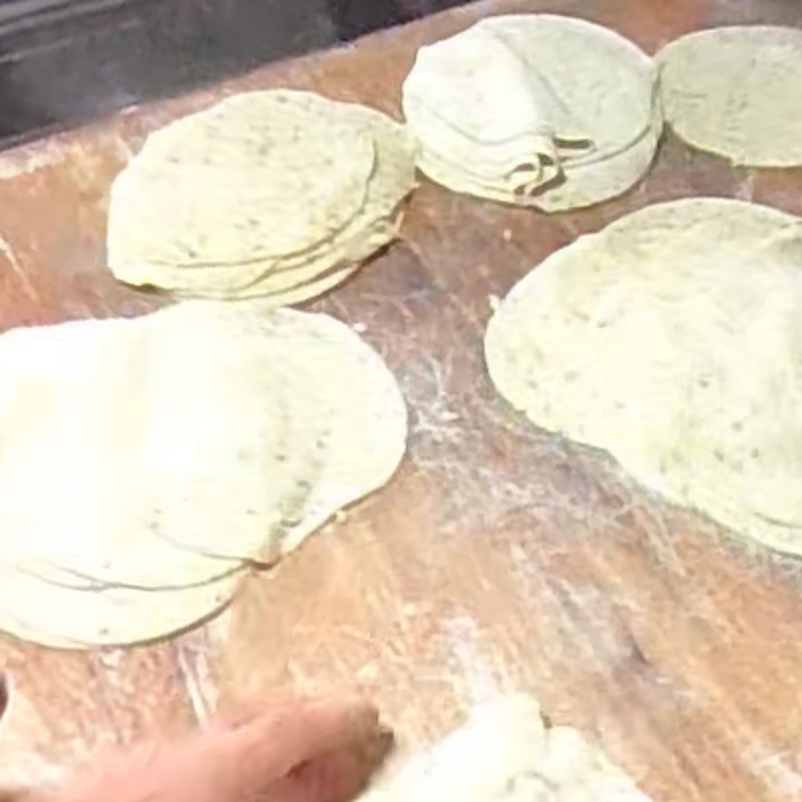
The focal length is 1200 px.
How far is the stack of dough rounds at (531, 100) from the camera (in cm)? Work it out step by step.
Edges: (402, 112), (662, 113)
Actual span ≈ 16.2 cm
Span in the image = √((662 − 402)² + (113 − 112)²) = 260 px
Distance from the camera = focal length × actual span / span in the image = 1200 × 16.2 / 260 = 74.8 cm
